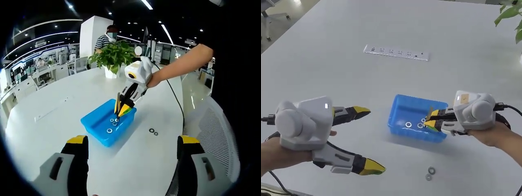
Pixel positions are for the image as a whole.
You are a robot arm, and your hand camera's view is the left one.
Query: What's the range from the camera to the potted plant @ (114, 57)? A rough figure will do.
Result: Depth: 54 centimeters.
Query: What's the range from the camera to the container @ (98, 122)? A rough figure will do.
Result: Depth: 30 centimeters.
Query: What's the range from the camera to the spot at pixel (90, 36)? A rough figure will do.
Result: Depth: 237 centimeters.
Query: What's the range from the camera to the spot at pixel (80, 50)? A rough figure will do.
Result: Depth: 290 centimeters.
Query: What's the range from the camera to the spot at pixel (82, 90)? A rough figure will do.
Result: Depth: 52 centimeters.
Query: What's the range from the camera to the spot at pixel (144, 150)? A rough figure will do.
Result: Depth: 22 centimeters.
